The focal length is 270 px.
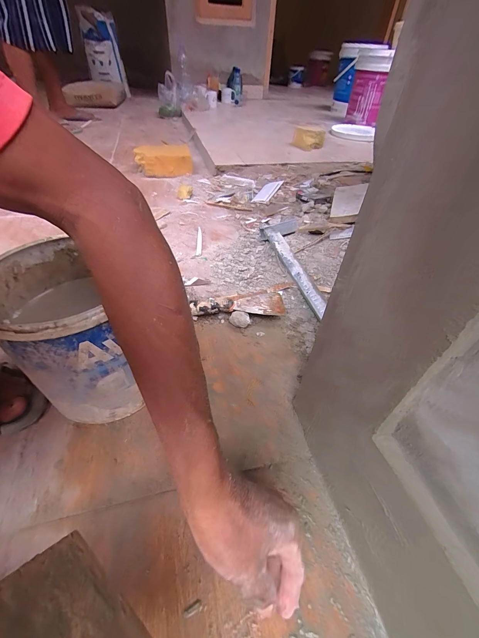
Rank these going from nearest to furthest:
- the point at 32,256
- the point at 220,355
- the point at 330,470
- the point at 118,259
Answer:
the point at 118,259 < the point at 330,470 < the point at 32,256 < the point at 220,355

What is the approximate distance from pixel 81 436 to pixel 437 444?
1.287 feet

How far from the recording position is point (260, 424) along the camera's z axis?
0.374 metres

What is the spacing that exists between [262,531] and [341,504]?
0.138 m

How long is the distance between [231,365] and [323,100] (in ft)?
7.689

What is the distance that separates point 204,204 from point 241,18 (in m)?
1.644

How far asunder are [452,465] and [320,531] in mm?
186

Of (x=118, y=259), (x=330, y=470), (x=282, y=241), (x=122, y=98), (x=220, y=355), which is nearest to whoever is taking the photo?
(x=118, y=259)

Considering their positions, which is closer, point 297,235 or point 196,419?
point 196,419

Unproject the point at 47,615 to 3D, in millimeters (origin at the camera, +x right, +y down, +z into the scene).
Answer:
(-97, 150, 137)

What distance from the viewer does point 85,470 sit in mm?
331

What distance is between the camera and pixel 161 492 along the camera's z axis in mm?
316

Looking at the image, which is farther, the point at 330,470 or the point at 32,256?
the point at 32,256

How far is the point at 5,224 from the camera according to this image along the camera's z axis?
2.381ft

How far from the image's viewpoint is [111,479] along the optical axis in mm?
325

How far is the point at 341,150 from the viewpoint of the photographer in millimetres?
1212

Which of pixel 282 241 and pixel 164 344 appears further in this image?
pixel 282 241

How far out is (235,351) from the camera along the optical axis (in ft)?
1.510

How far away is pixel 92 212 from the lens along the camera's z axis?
0.185m

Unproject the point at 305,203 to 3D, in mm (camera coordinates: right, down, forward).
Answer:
(190, -331, 779)

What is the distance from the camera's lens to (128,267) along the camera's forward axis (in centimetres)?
19.5

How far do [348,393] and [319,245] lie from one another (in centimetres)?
43.3

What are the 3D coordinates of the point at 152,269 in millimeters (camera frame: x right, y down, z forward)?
(-63, -36, 198)
